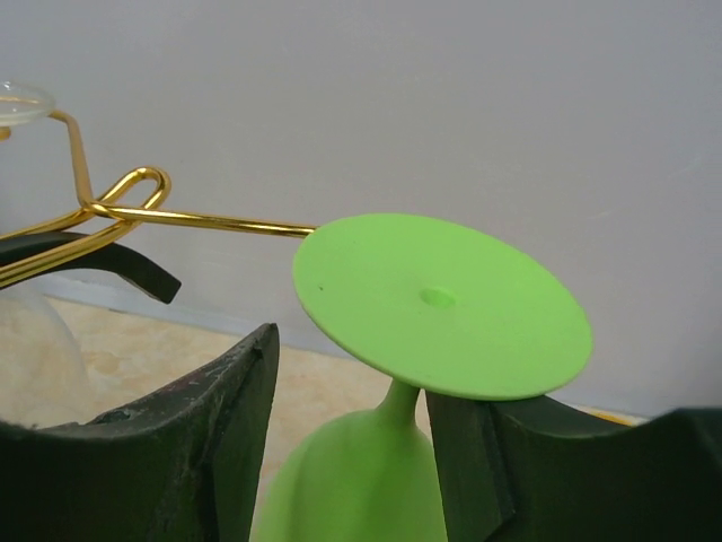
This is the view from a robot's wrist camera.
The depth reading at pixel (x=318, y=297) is 0.102 m.
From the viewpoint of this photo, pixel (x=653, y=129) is 0.360 m away.
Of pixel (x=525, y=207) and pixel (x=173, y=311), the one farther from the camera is pixel (x=173, y=311).
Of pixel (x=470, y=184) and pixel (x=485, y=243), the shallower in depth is pixel (x=485, y=243).
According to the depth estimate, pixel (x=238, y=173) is 0.452 m from the camera.
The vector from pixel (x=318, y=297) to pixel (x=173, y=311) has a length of 0.492 m.
